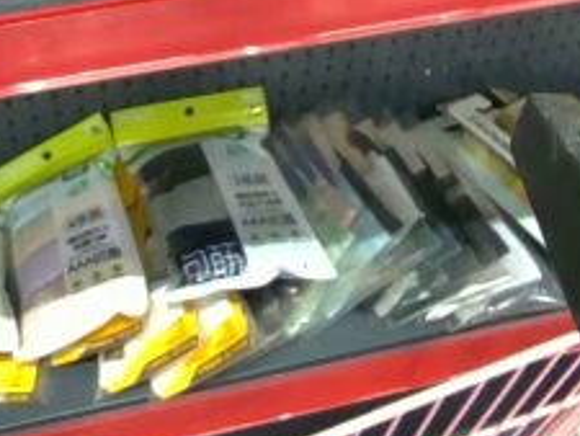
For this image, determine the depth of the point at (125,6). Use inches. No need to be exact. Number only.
17

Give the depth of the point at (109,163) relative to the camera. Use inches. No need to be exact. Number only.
32

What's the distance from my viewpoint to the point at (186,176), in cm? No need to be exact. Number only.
83

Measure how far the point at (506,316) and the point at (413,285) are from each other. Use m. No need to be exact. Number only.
0.13

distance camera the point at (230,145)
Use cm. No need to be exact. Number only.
86

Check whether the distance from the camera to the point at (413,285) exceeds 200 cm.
nope

